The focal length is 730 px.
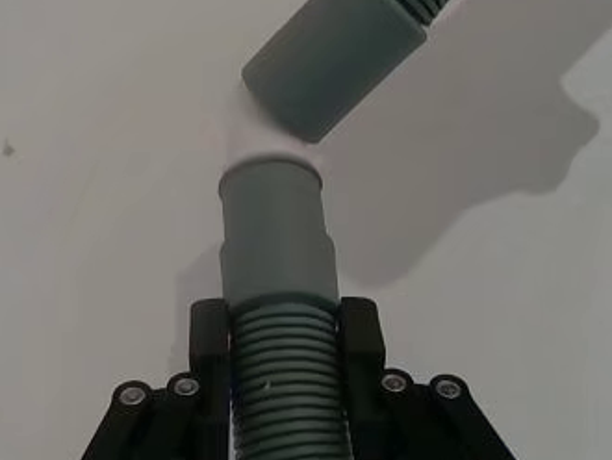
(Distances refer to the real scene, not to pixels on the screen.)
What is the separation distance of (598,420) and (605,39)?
138mm

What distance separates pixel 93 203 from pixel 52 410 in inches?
2.91

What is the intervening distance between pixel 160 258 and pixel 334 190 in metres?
0.063

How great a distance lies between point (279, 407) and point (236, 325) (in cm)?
2.0

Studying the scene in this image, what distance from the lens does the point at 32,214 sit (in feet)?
0.844

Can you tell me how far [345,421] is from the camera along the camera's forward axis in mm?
145

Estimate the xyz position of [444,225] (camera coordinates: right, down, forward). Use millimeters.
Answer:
(44, -1, 239)

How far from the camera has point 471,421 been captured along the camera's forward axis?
134mm

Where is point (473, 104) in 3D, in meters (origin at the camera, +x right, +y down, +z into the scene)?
(0.059, -0.044, 0.262)

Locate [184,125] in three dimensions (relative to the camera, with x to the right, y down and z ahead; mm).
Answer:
(-45, -39, 270)

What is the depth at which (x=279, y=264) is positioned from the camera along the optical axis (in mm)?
154

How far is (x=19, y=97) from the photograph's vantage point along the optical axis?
284 mm

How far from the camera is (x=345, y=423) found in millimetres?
145

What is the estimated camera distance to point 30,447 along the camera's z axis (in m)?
0.221

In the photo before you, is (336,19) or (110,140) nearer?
(336,19)

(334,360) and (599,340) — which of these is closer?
(334,360)

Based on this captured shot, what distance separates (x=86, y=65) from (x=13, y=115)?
3.5cm

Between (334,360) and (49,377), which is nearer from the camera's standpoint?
(334,360)

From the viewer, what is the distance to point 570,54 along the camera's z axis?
26.7 centimetres

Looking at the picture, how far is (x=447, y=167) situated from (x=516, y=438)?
0.301 ft

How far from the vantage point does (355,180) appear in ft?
0.826
